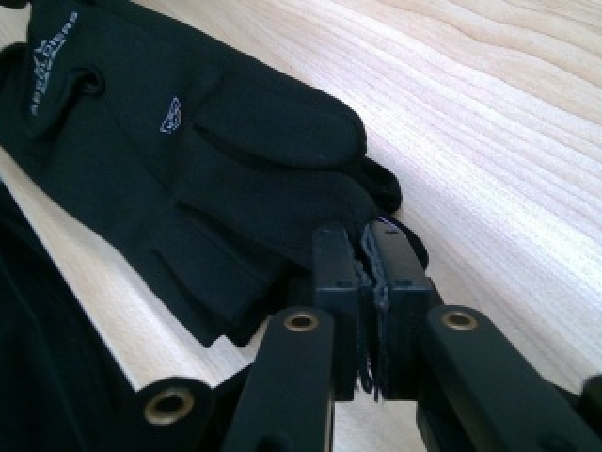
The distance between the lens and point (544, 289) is 14.9 cm.
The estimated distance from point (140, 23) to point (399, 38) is 12.4 cm.
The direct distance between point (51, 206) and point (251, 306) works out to 15.2 cm.
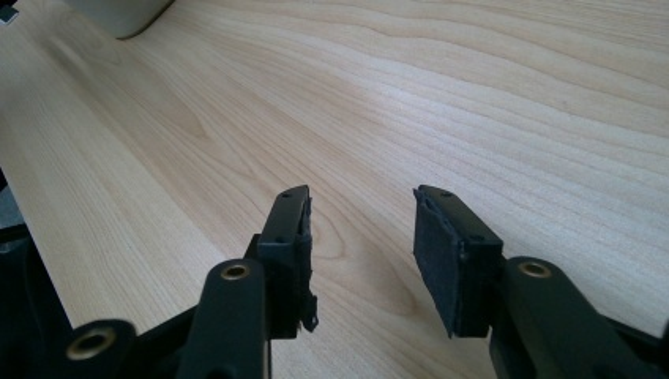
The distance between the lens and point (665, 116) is 12.5 cm.
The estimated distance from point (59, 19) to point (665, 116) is 50.2 cm.
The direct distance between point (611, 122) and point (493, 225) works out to 6.1 cm.
